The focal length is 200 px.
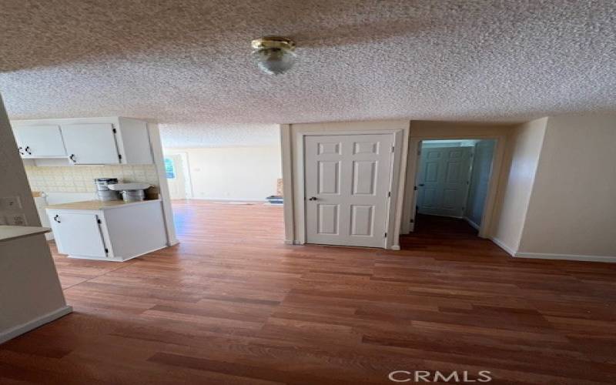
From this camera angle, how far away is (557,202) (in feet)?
8.89

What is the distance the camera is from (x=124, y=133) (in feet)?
9.10

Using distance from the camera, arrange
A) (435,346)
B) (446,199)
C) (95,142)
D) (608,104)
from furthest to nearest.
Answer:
(446,199) > (95,142) > (608,104) > (435,346)

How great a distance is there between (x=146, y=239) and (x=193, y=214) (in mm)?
2589

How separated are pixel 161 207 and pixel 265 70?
323 centimetres

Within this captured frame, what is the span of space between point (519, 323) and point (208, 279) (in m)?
3.10

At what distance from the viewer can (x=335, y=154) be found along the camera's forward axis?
3090mm

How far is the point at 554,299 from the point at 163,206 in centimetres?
506

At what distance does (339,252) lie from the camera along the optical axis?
3.12 m

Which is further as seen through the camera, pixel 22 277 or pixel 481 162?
pixel 481 162

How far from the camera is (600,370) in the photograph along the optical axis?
52.2 inches

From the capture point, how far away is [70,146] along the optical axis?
2848 millimetres

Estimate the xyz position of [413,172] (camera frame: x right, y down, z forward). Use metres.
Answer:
(1.93, -0.37, 3.70)

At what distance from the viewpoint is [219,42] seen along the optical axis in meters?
1.01

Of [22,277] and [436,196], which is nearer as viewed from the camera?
[22,277]

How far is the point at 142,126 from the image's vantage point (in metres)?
2.97

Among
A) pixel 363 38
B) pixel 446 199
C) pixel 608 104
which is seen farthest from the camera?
pixel 446 199

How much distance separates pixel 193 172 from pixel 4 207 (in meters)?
6.28

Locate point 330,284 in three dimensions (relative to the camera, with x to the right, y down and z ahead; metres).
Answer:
(0.26, 1.06, 2.32)

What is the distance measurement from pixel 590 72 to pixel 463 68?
2.78 feet

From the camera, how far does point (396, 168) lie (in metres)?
2.97

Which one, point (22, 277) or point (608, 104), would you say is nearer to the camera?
point (22, 277)

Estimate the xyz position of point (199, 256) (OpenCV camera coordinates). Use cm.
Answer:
(-166, 97, 307)
